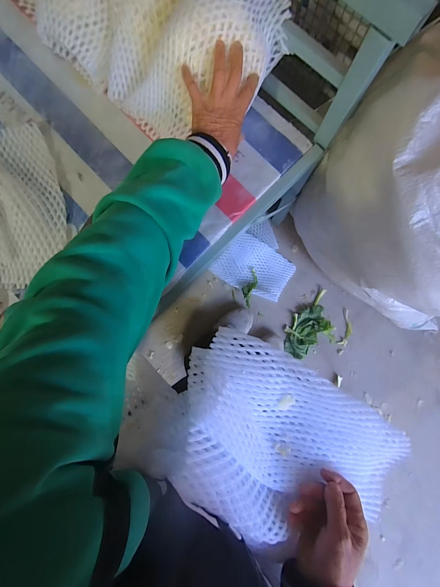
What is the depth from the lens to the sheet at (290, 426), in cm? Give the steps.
Edges: (184, 392), (378, 516)
Real size across the view ≈ 27.0 cm
Size in the image = √((378 - 184)² + (516 - 392)²) = 230 px
Focal length ≈ 270 px
Depth = focal length · real size / size in the image = 270 · 27.0 / 230 = 31.7 cm
